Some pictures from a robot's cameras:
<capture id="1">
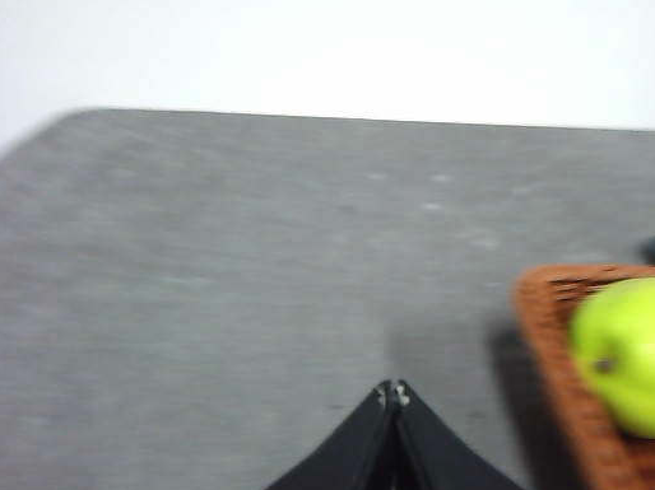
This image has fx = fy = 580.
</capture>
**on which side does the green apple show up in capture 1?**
right

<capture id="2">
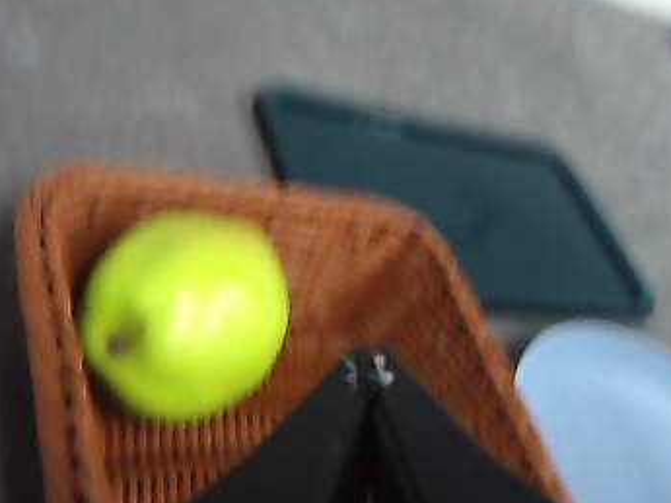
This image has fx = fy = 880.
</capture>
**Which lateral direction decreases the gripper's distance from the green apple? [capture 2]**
left

